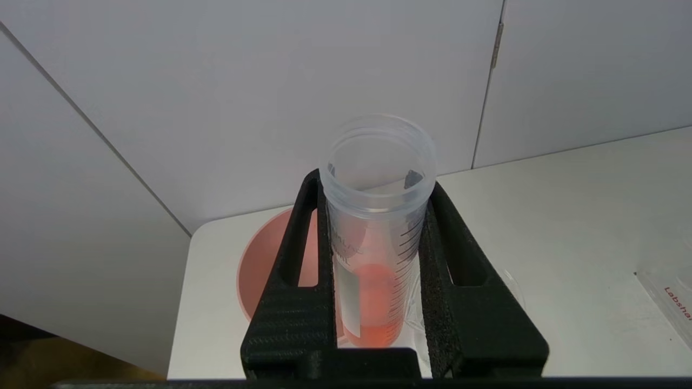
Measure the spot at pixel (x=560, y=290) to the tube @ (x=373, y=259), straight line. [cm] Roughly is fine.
My estimate is 34 centimetres.
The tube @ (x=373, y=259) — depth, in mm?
Looks like 112 millimetres.
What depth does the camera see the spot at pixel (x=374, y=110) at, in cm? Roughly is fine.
Maybe 37 centimetres.
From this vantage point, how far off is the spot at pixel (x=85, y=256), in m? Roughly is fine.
Maybe 0.49 metres.
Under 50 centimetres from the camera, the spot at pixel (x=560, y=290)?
Yes
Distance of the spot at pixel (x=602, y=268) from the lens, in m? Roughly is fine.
That's 0.36 metres.
